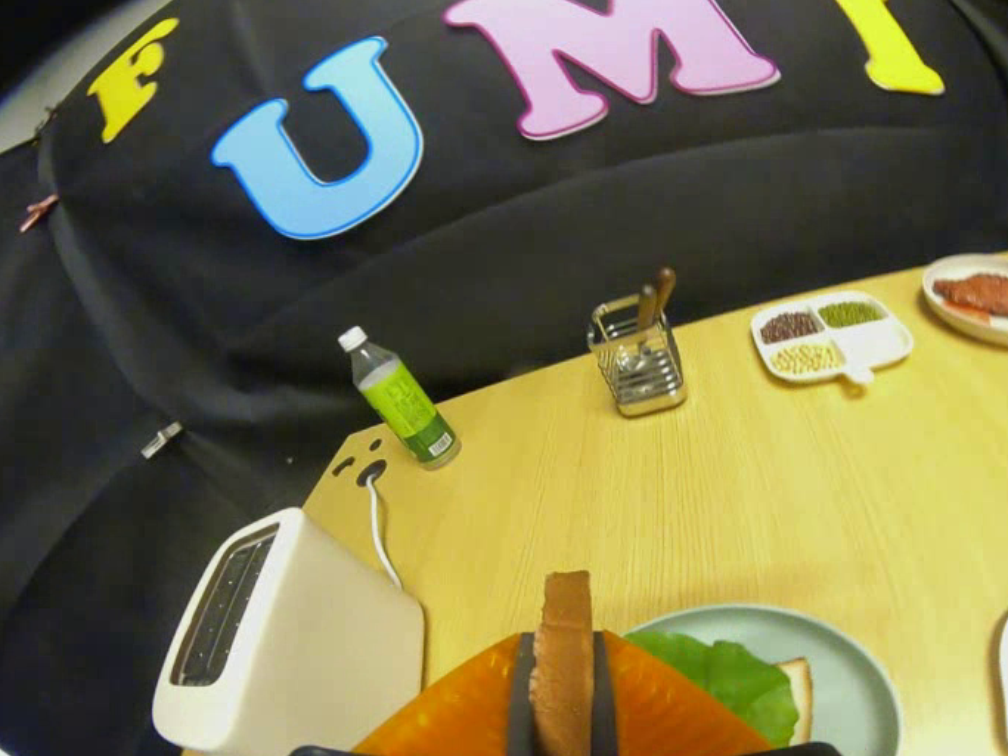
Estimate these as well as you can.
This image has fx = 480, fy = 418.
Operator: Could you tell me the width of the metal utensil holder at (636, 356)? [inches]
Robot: 3
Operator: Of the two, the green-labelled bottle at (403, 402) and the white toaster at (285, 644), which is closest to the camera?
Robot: white toaster
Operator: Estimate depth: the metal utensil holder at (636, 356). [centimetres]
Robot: 46
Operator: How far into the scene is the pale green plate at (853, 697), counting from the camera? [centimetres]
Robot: 19
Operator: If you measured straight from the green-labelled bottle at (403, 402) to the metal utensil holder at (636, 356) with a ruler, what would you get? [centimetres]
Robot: 26
